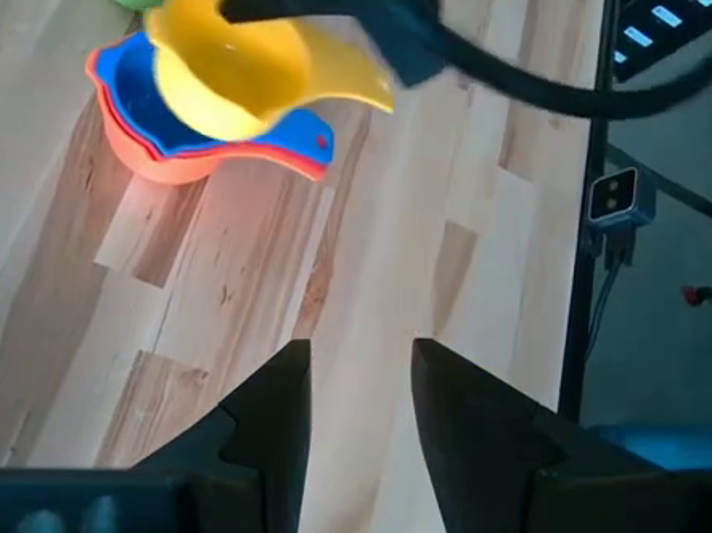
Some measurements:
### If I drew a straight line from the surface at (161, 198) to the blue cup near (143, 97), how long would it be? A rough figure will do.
3in

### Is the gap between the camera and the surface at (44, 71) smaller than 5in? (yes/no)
no

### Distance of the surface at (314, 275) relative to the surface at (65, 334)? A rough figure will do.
6in

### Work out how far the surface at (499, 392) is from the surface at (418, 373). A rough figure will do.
1in

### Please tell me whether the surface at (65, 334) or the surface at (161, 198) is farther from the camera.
the surface at (161, 198)

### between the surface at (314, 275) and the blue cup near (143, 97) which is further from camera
the surface at (314, 275)

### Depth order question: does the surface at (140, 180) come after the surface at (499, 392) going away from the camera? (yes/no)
yes

